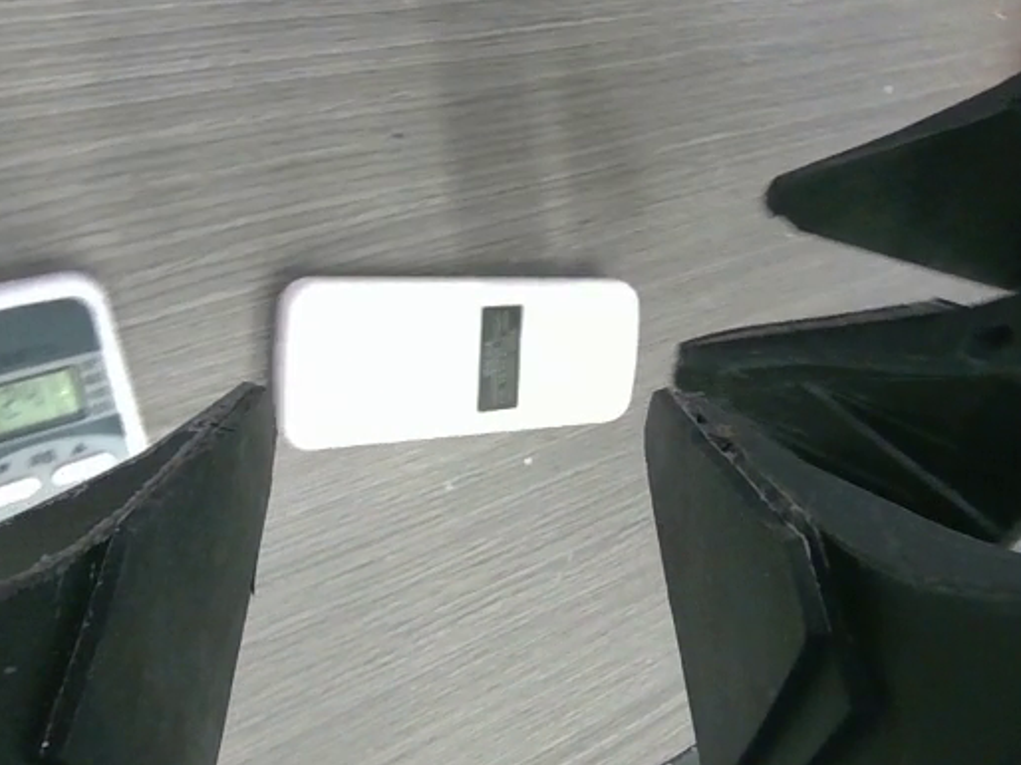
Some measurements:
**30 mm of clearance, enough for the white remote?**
no

